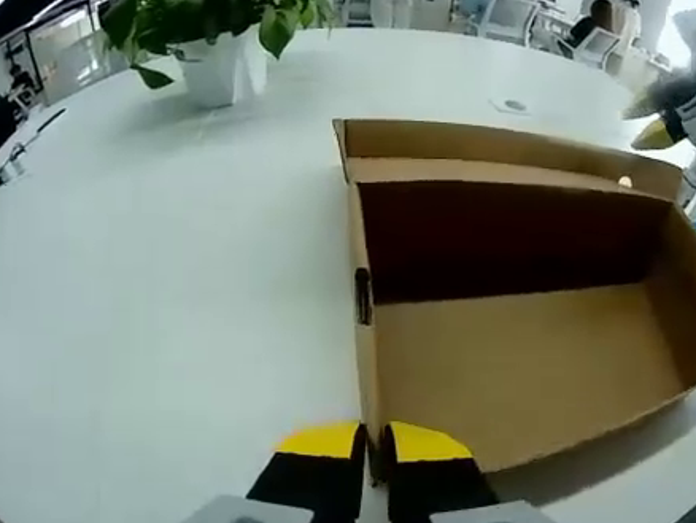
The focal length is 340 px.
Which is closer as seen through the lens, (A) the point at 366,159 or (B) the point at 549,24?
(A) the point at 366,159

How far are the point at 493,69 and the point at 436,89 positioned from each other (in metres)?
0.244

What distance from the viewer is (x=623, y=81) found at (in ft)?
7.724

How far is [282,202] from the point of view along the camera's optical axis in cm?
31.7

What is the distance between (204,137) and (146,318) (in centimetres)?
28.2

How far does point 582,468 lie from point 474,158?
305 millimetres

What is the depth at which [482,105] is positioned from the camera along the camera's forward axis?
0.465 metres

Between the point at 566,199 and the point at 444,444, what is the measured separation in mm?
184

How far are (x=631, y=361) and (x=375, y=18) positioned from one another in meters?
2.841

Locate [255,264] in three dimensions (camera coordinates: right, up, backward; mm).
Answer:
(-77, -3, -269)

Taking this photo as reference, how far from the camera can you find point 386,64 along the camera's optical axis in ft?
1.920

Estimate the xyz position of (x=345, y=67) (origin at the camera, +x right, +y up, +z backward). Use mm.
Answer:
(-11, 375, -571)

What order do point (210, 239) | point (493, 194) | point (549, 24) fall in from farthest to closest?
point (549, 24), point (210, 239), point (493, 194)

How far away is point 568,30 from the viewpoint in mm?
1880

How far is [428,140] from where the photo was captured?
31.8 cm

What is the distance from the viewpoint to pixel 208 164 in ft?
1.209

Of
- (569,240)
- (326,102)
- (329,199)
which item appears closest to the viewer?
(569,240)

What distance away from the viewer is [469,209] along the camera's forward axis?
193 millimetres

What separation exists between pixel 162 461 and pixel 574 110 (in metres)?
0.785

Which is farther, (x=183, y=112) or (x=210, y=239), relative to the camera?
(x=183, y=112)

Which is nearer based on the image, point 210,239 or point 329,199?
point 210,239

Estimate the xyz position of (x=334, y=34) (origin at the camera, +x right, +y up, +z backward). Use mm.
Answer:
(-51, 632, -777)

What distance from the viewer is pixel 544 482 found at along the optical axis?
0.151 m
